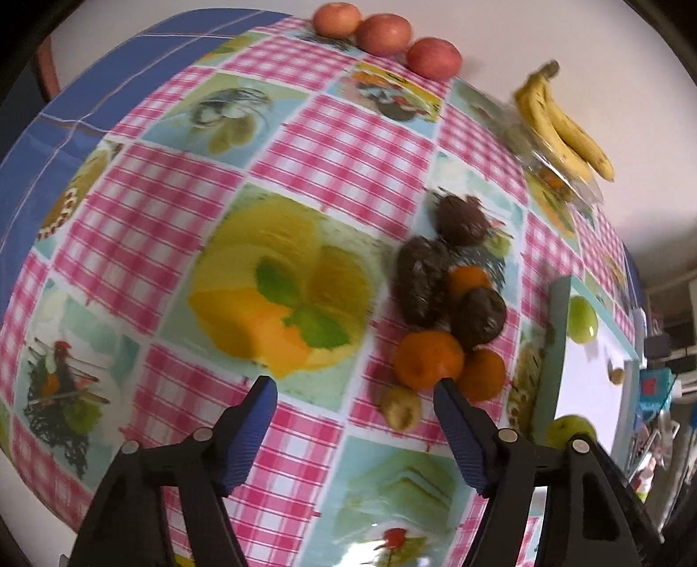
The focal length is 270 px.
- In this picture, how far from the camera is the point at x=325, y=381? (Unit: centimeters)
= 14.6
- How far from the camera would you say the point at x=537, y=391 is? (Unit: centimeters)
= 18.7
- How far off is the point at x=393, y=309 from whoever took this picture? (Unit: centimeters)
= 17.1
- Say whether the point at x=414, y=330 is located less than 9 centimeters from the camera that shot this. (Y/N)
= N
